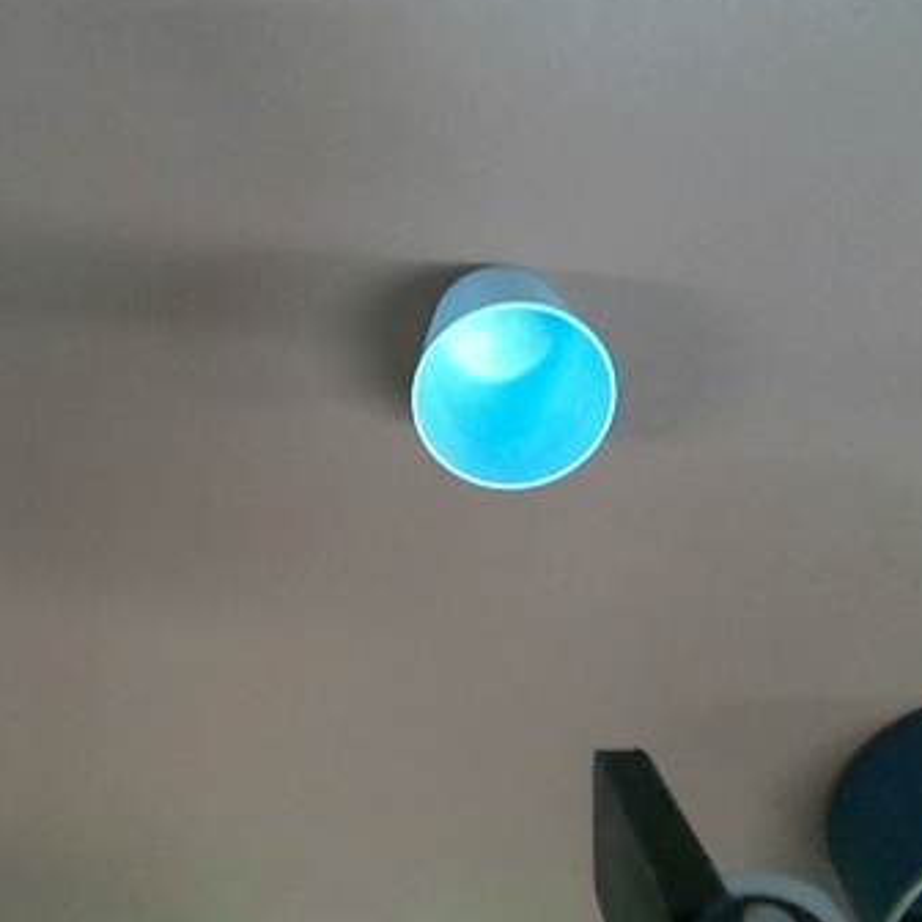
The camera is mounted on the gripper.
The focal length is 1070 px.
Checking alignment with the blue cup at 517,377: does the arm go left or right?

Right.

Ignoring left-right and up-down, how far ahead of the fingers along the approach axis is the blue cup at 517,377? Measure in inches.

12.7 in.

